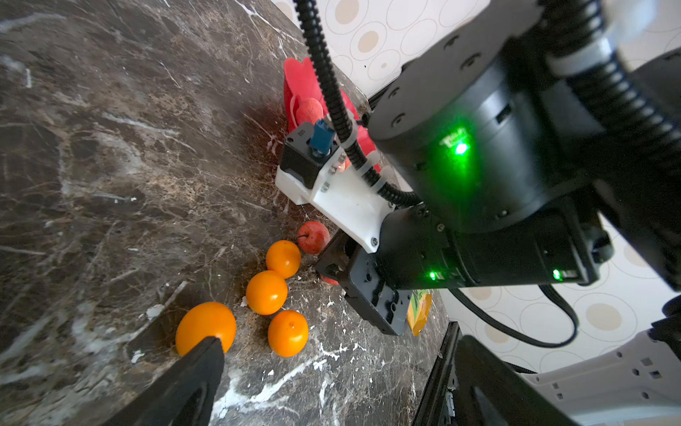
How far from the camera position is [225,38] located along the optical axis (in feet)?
0.99

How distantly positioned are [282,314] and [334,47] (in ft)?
2.11

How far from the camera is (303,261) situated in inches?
10.63

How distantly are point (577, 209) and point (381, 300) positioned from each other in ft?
0.38

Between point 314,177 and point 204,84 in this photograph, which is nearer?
point 314,177

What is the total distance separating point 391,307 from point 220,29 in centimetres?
35.7

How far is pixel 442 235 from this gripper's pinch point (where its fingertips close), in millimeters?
84

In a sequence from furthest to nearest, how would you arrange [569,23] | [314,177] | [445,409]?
[445,409] > [314,177] > [569,23]

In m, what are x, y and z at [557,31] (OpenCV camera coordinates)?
(0.061, -0.047, 0.065)

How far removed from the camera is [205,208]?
19.8 cm

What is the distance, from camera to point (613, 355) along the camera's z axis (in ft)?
0.88

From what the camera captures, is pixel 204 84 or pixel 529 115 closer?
pixel 529 115

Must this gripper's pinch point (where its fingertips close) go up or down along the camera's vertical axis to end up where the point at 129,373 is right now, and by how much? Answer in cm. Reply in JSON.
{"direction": "down", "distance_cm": 3.1}

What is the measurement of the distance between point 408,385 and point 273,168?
35.4 centimetres

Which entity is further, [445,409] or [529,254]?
[445,409]

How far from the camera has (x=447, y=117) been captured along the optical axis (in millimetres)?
76

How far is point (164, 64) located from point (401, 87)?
227mm

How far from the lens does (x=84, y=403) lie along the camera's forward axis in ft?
0.37

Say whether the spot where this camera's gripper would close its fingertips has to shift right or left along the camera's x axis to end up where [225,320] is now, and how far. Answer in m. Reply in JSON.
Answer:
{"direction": "left", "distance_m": 0.071}

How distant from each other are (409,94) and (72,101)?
0.20 metres

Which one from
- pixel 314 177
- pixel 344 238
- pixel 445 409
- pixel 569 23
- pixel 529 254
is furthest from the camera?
pixel 445 409

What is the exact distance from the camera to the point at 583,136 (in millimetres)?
82

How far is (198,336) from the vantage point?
0.453 feet

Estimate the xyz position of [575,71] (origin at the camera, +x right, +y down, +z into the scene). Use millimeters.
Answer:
(68, -38, 68)

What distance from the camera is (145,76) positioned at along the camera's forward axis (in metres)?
0.20

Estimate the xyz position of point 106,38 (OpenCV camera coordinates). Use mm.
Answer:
(-176, -124, 181)

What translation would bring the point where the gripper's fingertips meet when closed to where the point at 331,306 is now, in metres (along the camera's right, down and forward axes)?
(-0.007, 0.054, 0.187)
